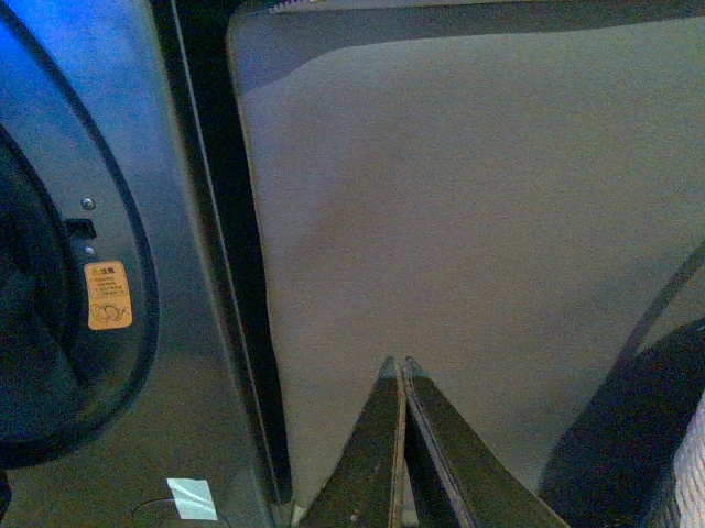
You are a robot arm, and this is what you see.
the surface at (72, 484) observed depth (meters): 0.409
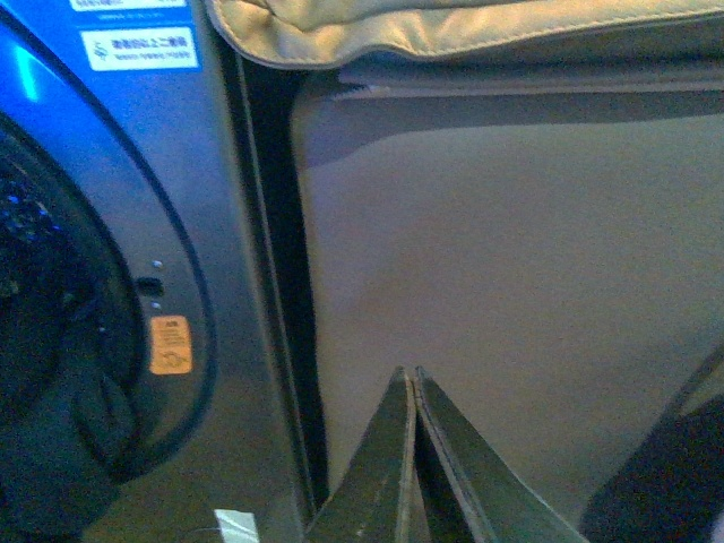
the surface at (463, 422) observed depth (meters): 0.078
